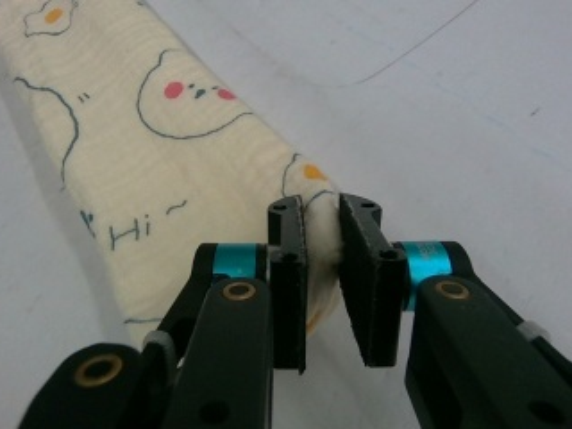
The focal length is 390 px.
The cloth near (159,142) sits 13.9 cm from the camera.
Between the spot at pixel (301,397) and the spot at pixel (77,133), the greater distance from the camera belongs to the spot at pixel (77,133).
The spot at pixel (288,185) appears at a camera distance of 11.1 cm.
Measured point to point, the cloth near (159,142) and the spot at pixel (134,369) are 10.1 cm apart.
